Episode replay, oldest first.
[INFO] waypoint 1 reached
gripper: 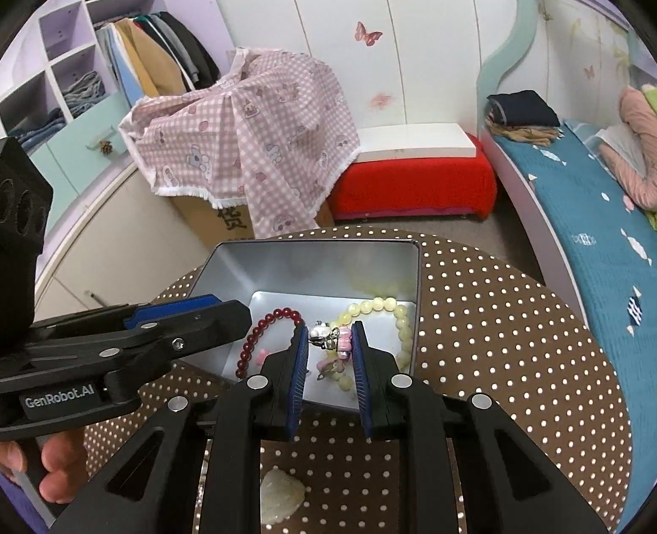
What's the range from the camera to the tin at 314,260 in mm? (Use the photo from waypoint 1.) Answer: 173 mm.
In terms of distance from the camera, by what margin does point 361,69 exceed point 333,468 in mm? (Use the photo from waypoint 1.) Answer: 838 mm.
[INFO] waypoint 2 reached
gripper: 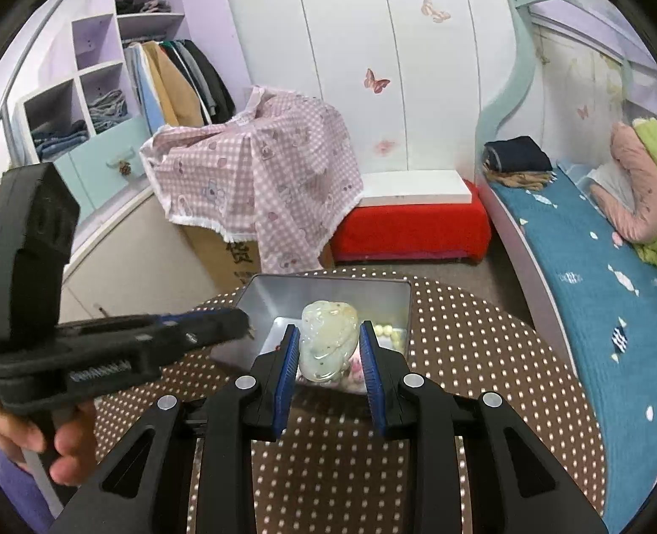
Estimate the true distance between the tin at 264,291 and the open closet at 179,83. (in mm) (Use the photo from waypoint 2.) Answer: 1107 mm.
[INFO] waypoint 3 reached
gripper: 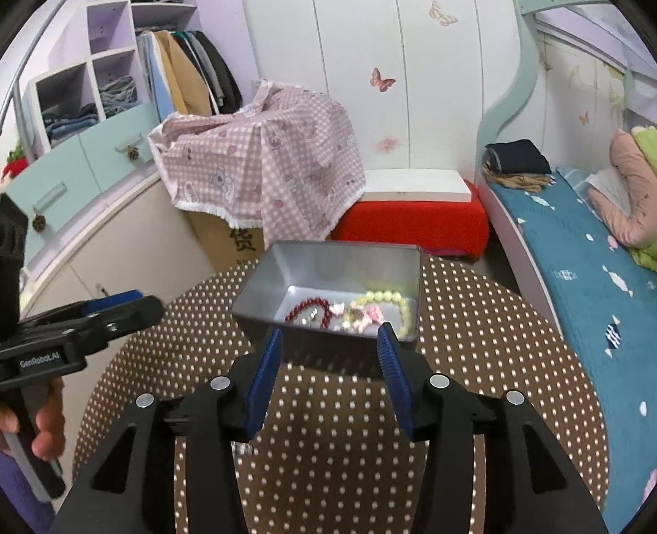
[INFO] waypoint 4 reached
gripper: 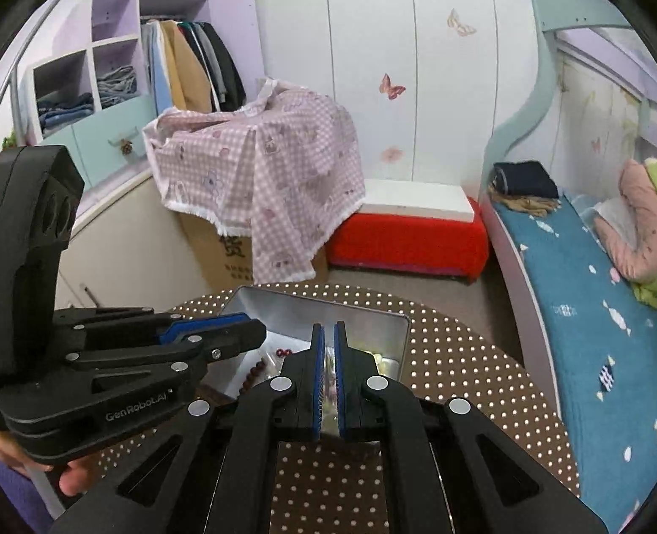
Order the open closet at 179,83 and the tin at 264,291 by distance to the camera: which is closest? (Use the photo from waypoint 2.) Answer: The tin.
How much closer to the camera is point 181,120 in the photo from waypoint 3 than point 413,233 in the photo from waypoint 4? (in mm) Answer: 376 mm.
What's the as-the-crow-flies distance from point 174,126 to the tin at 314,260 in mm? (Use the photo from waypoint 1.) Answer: 686 mm.
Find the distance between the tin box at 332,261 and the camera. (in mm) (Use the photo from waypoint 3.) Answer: 252 mm.
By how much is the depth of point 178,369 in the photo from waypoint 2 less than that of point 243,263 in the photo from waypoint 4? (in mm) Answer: 674 mm.
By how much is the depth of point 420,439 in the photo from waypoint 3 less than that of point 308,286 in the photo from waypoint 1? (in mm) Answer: 142 mm.
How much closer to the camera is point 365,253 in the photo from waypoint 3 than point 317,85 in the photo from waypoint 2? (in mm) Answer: 847 mm.
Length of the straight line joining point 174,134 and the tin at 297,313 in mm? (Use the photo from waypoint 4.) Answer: 860 mm.
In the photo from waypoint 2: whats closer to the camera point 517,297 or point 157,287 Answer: Point 157,287.
